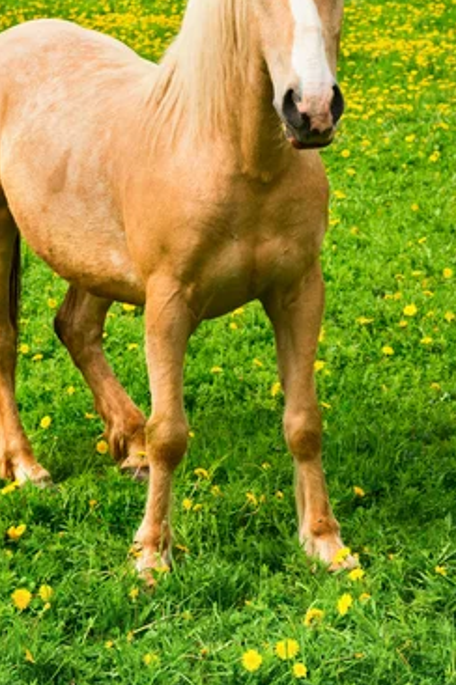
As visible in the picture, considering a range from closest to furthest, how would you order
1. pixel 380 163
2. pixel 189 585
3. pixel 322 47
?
1. pixel 322 47
2. pixel 189 585
3. pixel 380 163

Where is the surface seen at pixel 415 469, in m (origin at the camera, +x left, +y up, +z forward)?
(-0.84, -0.57, 5.38)

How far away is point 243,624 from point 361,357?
2768 mm

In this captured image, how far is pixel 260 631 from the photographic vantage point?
13.6 ft

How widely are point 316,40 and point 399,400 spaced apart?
2885mm

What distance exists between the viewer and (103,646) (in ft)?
13.6

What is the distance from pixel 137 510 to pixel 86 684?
4.33 feet

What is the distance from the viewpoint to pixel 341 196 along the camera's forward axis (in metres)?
9.23

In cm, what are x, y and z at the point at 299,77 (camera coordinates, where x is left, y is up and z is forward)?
(-22, 81, 363)

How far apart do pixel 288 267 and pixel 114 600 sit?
1377 millimetres

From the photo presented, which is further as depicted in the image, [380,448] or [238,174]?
[380,448]

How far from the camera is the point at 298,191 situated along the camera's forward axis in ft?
14.4

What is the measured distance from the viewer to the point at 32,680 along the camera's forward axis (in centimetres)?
392

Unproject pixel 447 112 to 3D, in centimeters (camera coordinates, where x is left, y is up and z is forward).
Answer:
(-205, 215, 1115)

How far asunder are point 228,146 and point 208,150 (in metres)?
0.09

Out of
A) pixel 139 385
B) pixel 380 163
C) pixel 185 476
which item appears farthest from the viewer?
pixel 380 163

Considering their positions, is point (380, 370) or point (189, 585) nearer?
point (189, 585)

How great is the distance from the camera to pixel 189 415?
6.17 meters

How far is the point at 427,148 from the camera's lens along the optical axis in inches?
402

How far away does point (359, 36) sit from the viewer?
1415 cm

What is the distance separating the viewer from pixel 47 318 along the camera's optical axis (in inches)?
296

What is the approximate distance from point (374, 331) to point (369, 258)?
1.20m

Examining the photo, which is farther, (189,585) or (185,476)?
(185,476)
